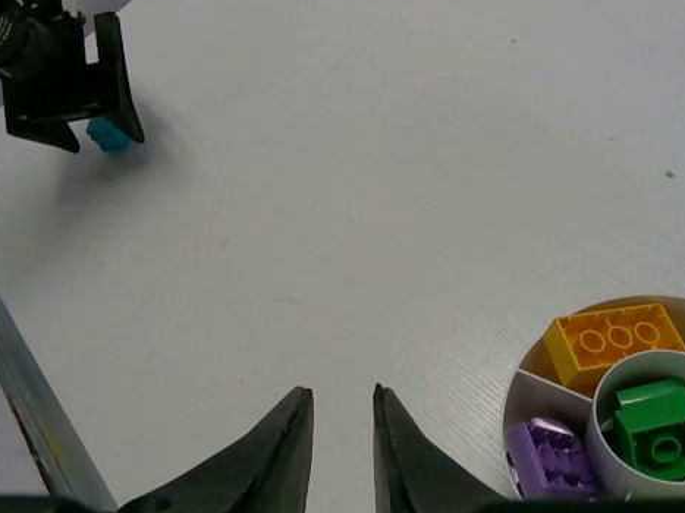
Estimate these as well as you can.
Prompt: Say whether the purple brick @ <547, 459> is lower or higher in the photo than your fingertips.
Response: lower

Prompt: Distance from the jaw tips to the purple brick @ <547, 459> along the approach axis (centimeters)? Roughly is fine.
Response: roughly 5 centimetres

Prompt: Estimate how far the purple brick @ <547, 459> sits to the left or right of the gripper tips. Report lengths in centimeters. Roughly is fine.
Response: right 9 centimetres

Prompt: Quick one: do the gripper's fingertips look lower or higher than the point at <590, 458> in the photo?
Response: higher

